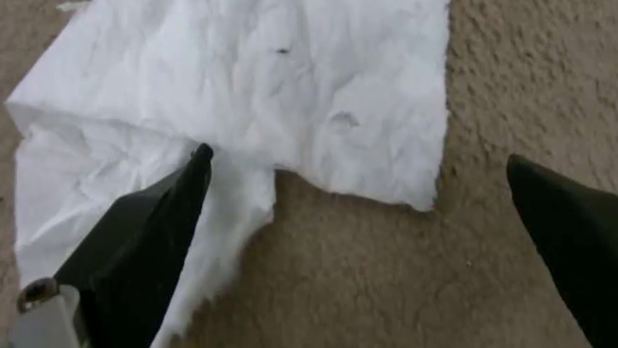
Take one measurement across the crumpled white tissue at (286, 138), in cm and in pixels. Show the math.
Physical span ~ 13.5 cm
Endpoints: (23, 138), (444, 138)
Span in pixels = 444 - 23 = 421 px
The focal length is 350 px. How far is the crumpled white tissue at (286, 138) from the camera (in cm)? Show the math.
Depth = focal length * physical span / span in pixels = 350 * 13.5 / 421 = 11.2 cm
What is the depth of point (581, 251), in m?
0.087
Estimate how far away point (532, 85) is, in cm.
13.7
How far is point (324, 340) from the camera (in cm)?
11.0
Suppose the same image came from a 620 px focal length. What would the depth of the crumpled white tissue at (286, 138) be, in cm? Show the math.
Depth = focal length * physical span / span in pixels = 620 * 13.5 / 421 = 19.9 cm
